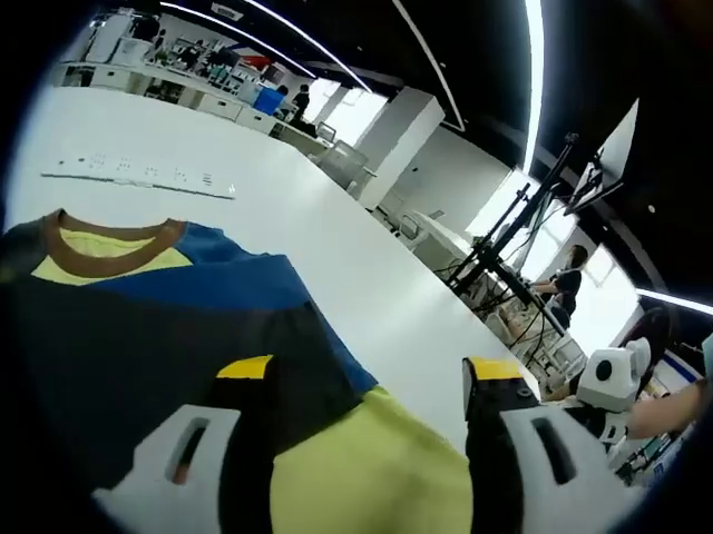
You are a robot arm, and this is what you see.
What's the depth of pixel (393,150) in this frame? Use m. ~3.80 m.
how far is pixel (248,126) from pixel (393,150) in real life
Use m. ~2.71 m.
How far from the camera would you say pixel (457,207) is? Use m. ~4.47 m.
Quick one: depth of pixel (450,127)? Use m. ~4.44 m.
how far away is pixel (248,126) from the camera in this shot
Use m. ~1.66 m.
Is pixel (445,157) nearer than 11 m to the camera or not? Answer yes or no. Yes.
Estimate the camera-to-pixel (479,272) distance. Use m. ~0.74 m.
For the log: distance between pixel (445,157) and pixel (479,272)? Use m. ~4.59 m.
